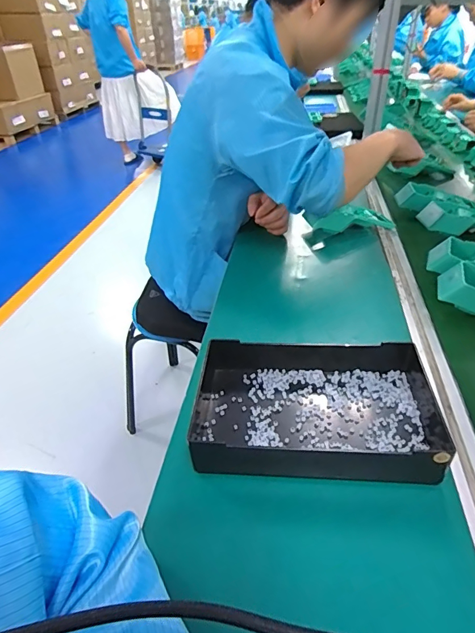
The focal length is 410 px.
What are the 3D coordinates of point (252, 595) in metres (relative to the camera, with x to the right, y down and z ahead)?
(0.013, 0.234, 0.346)

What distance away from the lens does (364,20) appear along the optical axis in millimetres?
826

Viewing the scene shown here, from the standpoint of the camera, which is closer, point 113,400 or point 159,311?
point 159,311

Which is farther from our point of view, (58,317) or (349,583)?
(58,317)

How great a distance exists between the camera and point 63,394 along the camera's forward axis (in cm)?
173.6

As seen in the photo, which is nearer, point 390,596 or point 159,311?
point 390,596

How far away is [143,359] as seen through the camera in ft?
5.33

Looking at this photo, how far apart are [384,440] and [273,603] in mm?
201

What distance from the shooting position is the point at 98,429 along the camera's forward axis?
169.6 centimetres

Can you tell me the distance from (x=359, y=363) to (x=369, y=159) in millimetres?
388

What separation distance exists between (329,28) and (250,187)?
34.4 cm

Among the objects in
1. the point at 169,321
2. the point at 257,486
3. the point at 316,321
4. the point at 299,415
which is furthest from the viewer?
the point at 169,321

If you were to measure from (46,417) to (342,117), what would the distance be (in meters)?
1.75

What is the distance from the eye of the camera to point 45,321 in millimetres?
1862

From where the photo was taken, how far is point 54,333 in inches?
71.91

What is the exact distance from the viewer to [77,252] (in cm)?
238.1

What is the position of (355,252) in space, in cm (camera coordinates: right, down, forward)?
(23.4, -12.7, 82.0)

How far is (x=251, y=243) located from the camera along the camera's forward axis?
86.2 cm

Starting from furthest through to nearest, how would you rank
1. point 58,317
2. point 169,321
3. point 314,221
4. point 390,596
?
point 58,317
point 169,321
point 314,221
point 390,596

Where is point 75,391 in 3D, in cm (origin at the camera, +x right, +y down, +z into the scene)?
(-68.4, 31.6, 174.8)

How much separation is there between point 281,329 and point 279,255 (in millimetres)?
194

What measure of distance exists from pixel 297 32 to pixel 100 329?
1420 millimetres

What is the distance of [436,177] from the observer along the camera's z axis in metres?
1.23
